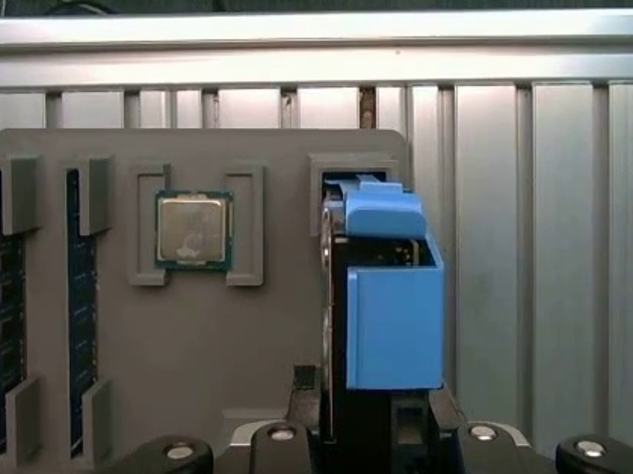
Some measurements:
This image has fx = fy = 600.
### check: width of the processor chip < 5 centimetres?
Yes.

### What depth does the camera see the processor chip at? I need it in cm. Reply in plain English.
28.2 centimetres, roughly.

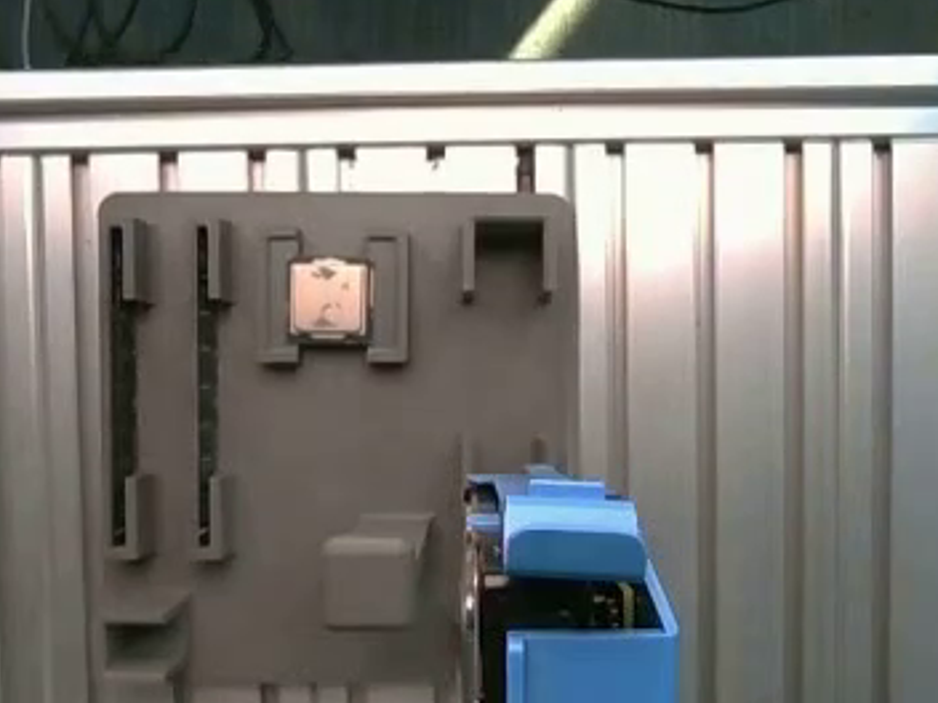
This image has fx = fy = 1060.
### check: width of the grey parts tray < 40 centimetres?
Yes.

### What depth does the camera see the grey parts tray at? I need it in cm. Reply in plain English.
46.0 centimetres, roughly.

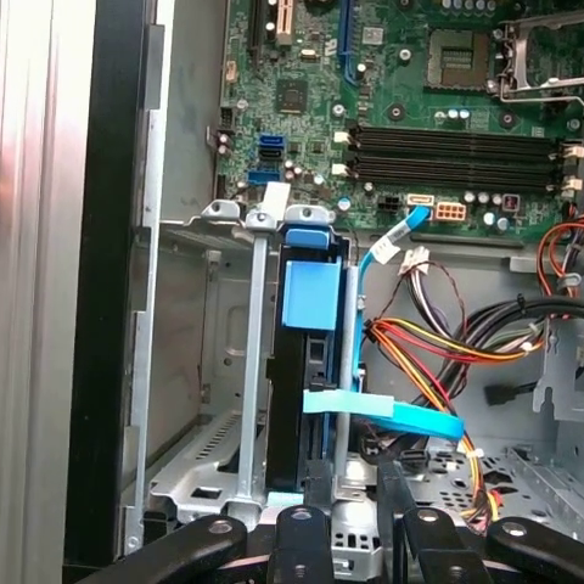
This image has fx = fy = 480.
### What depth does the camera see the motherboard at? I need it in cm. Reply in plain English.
32.3 centimetres, roughly.

